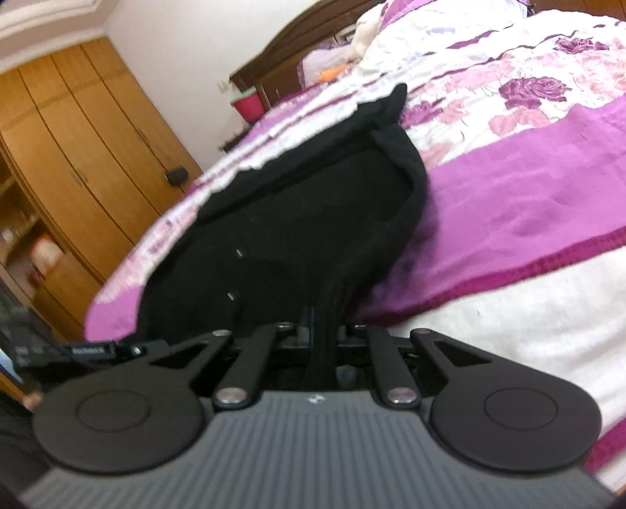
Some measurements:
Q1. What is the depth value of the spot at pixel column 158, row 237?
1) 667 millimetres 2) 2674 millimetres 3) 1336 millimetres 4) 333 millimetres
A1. 1) 667 millimetres

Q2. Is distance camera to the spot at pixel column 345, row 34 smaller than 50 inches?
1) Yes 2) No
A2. 2) No

